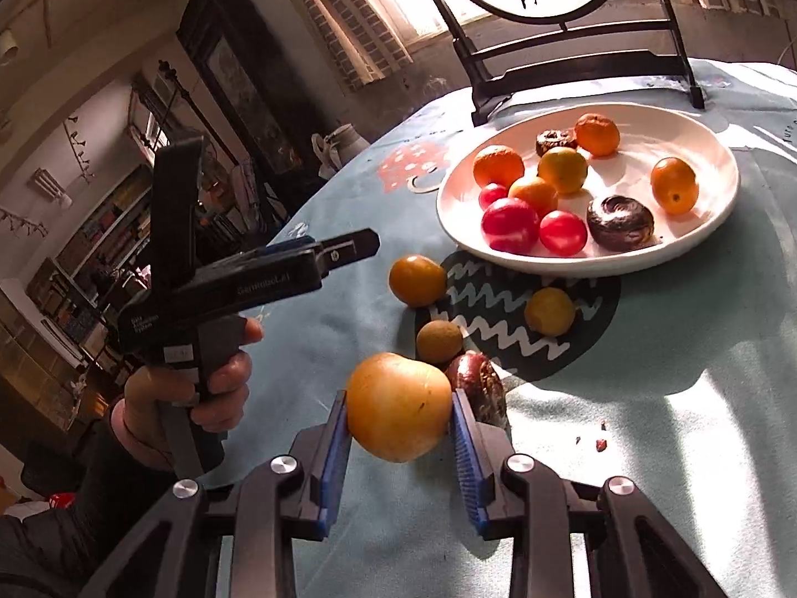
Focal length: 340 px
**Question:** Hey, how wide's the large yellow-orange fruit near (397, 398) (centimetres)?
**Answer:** In reality, the large yellow-orange fruit near (397, 398) is 3.7 cm wide.

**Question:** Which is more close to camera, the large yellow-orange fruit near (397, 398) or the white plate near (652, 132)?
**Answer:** Measured from the camera, the closer of the large yellow-orange fruit near (397, 398) and the white plate near (652, 132) is the large yellow-orange fruit.

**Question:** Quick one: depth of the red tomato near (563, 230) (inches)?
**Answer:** From where the picture was taken, the red tomato near (563, 230) is about 7.3 in away.

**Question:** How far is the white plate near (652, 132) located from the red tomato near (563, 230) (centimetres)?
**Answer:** The red tomato near (563, 230) lies at a distance from the white plate near (652, 132) of about 19.1 cm.

